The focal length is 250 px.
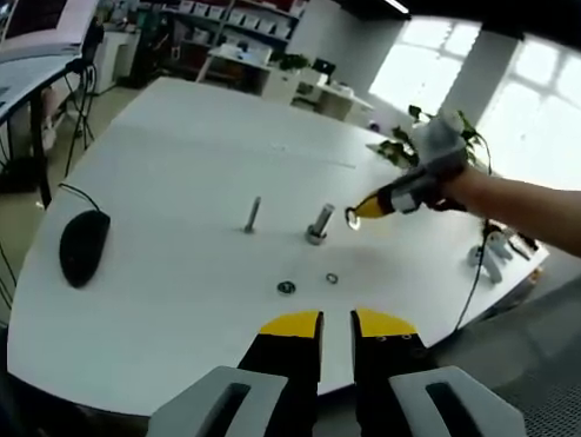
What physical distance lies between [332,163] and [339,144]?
0.23m

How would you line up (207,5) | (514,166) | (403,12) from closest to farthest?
(514,166) → (403,12) → (207,5)

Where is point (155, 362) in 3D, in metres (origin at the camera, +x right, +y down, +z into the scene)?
(-0.137, 0.139, 0.188)

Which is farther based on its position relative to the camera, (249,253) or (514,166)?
(514,166)

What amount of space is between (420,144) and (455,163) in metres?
0.05

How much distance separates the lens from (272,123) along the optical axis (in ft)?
2.78

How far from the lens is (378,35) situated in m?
3.81

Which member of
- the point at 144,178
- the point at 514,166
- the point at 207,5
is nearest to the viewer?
the point at 144,178

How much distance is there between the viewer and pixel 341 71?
187.92 inches

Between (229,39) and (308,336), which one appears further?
(229,39)

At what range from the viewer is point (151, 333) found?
209 millimetres

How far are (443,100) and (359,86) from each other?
7.097 ft

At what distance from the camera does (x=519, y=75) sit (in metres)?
1.51

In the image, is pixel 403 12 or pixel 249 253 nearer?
pixel 249 253

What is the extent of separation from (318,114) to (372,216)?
104.6 centimetres

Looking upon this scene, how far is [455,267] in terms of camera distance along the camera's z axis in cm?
49.7

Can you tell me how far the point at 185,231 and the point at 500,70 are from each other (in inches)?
127.35

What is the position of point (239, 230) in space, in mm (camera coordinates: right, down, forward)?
(-79, 18, 378)

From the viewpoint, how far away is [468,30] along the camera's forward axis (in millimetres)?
2002

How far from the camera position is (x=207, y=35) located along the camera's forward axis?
405.1 cm

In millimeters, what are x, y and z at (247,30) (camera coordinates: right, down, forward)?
(-1106, -3922, 4154)

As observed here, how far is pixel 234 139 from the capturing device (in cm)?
62.6

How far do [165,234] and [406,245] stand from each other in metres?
0.47
